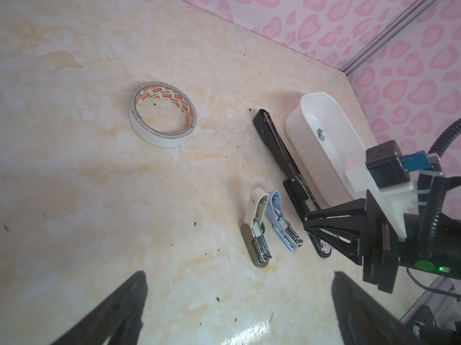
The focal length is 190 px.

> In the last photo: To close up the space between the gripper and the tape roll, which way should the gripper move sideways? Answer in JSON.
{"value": "left"}
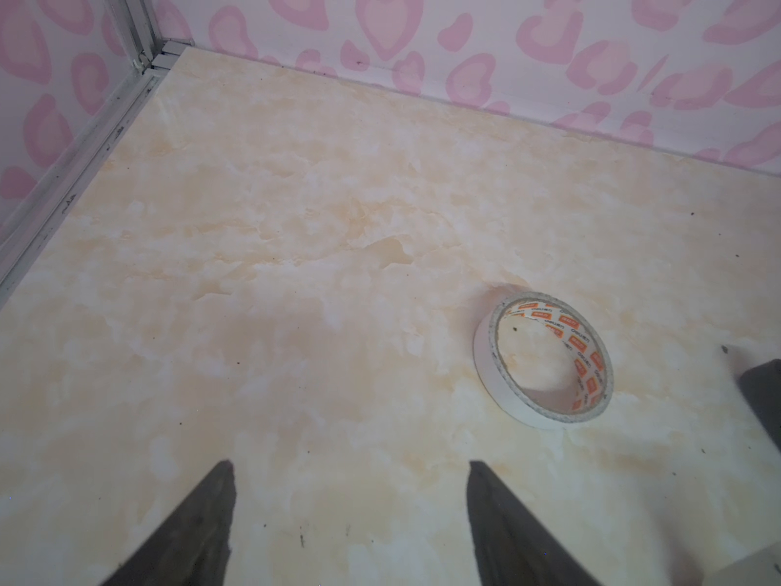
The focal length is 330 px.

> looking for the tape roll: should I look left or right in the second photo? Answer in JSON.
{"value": "right"}
